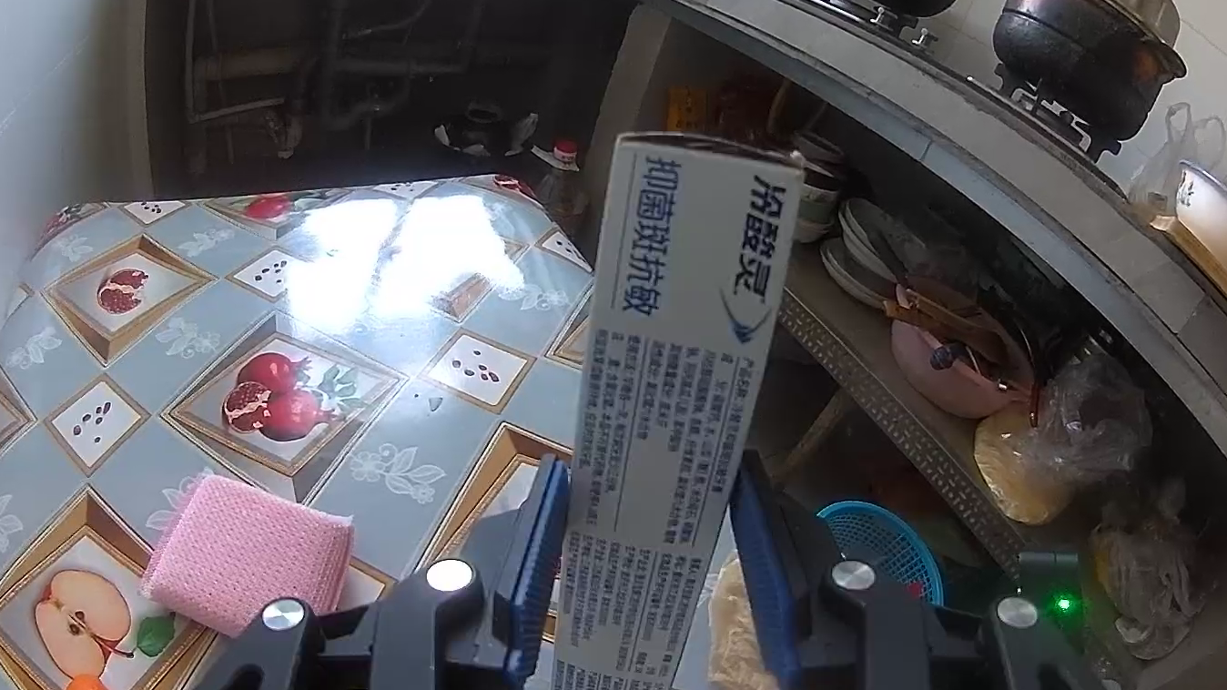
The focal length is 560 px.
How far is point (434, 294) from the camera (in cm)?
42.7
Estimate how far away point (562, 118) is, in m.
1.292
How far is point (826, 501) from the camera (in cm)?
101.4
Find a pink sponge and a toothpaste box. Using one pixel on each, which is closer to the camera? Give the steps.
Pink sponge: pixel (238, 547), depth ~ 20.1 cm
Toothpaste box: pixel (698, 214), depth ~ 8.8 cm
Depths: 8.8 < 20.1
Answer: toothpaste box
